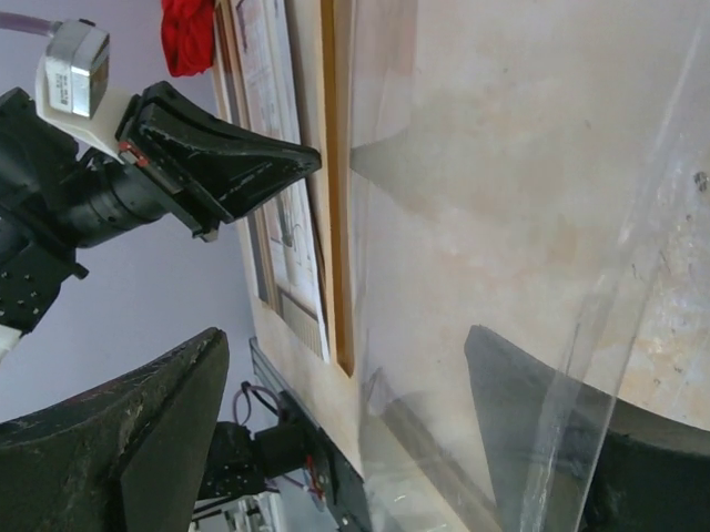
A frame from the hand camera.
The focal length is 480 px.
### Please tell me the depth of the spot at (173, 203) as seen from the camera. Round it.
I'd say 33 centimetres.

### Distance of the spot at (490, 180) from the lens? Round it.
I'd estimate 22 centimetres.

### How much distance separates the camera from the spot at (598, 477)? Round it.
7 centimetres or so.

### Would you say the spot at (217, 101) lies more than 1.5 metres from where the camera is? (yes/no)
no

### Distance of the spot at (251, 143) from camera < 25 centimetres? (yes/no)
no

